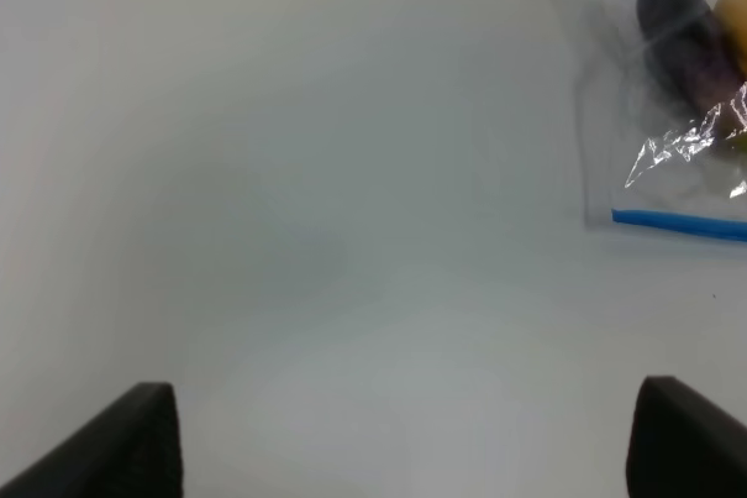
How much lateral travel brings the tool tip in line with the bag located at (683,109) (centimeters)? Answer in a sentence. Compared with the fingertips, the bag located at (683,109) sits off to the side by 19.6 cm to the right.
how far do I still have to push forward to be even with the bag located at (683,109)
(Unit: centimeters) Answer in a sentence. The remaining forward travel before the fingers are even with the bag located at (683,109) is 39.7 cm.
